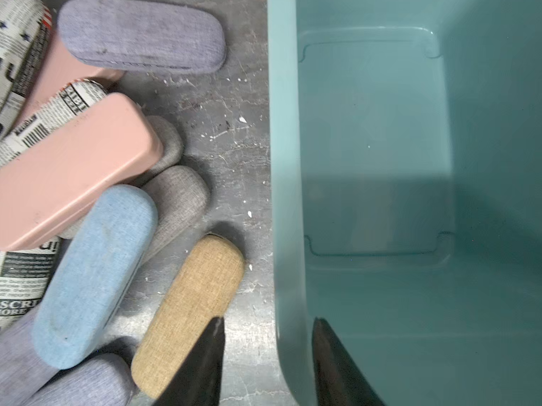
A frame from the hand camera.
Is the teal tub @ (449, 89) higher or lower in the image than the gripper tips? Higher
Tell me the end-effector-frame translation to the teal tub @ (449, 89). 7.8 inches to the right, 2.5 inches up and 9.0 inches forward
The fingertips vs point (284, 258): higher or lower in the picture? Lower
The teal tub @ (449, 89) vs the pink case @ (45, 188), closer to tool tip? The pink case
